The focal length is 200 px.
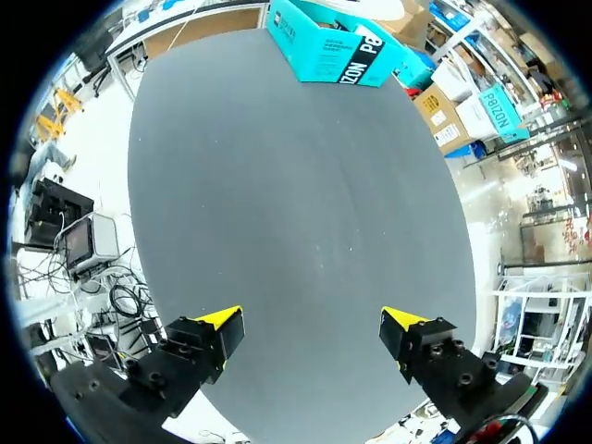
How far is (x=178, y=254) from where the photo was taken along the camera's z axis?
0.743 feet

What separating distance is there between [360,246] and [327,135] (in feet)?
0.655

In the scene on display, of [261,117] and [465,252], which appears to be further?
[465,252]

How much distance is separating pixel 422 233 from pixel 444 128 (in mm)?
1340

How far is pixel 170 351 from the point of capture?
0.058 m

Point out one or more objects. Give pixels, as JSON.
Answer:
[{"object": "shoebox", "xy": [332, 36]}]

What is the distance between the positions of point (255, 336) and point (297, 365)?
0.083 m

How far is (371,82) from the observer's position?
1.148ft

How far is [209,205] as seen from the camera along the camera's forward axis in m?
0.246

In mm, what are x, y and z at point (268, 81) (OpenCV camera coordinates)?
(-80, -308, 293)

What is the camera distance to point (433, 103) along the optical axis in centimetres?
99.8

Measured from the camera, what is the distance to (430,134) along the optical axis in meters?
0.408

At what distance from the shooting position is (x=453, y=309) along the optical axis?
0.363 metres

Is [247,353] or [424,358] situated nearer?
[424,358]

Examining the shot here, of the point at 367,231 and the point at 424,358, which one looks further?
the point at 367,231

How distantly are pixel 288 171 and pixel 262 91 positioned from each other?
0.187 meters

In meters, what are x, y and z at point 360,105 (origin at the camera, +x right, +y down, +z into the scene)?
(0.112, -0.282, 0.344)

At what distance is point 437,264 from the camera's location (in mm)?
352
